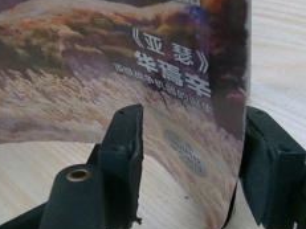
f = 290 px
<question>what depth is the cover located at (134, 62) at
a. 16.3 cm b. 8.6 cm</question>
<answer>b.</answer>
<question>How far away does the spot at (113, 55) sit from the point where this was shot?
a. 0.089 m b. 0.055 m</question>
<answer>a.</answer>
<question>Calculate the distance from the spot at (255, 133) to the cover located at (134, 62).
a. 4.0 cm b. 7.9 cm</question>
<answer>a.</answer>
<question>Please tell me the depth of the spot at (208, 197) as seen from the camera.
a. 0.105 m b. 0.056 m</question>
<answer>a.</answer>
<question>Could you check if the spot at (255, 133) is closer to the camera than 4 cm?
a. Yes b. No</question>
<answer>b.</answer>
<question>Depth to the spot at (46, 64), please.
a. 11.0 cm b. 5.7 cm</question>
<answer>a.</answer>
